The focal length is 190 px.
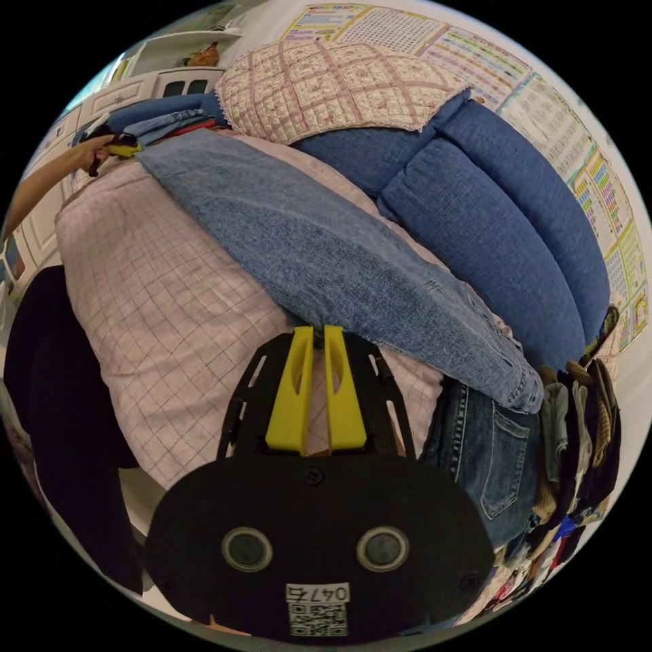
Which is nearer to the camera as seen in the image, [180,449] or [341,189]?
[180,449]

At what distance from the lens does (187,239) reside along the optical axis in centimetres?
27.5

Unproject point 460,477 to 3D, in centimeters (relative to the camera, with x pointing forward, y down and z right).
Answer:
(21.2, 23.9, 21.6)

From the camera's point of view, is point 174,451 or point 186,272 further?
point 186,272

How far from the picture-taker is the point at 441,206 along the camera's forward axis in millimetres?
518

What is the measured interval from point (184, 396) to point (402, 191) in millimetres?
854

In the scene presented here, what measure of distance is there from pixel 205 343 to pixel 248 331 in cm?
6.3

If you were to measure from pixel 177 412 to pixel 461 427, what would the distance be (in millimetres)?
441

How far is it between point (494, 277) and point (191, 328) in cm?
89.9

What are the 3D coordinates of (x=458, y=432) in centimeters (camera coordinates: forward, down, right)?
(27.0, 18.1, 23.4)

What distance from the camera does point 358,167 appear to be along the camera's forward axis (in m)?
0.60

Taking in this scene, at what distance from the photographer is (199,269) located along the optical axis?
0.862ft

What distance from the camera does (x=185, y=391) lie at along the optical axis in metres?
0.18

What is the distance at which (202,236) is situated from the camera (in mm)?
291

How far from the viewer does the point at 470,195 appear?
45.5 cm

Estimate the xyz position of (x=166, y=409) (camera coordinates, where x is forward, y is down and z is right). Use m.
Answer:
(0.164, 0.090, -0.192)

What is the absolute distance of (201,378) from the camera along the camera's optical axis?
20.0 centimetres

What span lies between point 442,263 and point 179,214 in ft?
2.75

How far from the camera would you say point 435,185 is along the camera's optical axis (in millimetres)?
494

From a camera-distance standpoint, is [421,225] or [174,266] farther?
[421,225]

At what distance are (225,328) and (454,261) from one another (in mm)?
763

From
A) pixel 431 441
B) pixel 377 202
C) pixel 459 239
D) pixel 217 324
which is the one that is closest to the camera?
pixel 217 324

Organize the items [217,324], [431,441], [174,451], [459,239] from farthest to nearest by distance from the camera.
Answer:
[459,239], [431,441], [217,324], [174,451]
